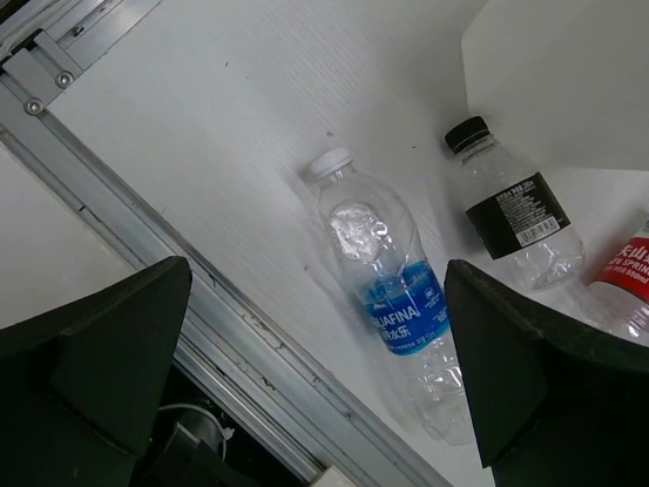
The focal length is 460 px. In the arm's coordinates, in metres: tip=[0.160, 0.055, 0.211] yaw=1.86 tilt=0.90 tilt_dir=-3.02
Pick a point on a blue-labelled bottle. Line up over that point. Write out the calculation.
Blue-labelled bottle: at (385, 270)
Spot straight below the gripper: (272, 238)
Gap right in the picture ≈ 0.073 m
Gap up in the picture ≈ -0.020 m
Picture right, in the arm's axes = (cos(yaw), sin(yaw)) = (cos(1.86), sin(1.86)) = (-0.285, 0.958)
Picture up, in the arm's axes = (-sin(yaw), cos(yaw)) = (-0.958, -0.285)
Move = gap right * picture right + gap up * picture up = 0.073 * (-0.285, 0.958) + (-0.020) * (-0.958, -0.285) = (-0.002, 0.076) m
Target = tip + move = (0.160, 0.055) + (-0.002, 0.076) = (0.158, 0.131) m
Distance to move = sqrt((-0.002)^2 + 0.076^2) = 0.076 m
Lined up before the move (within 0.02 m)? 0.076 >= 0.02, so no
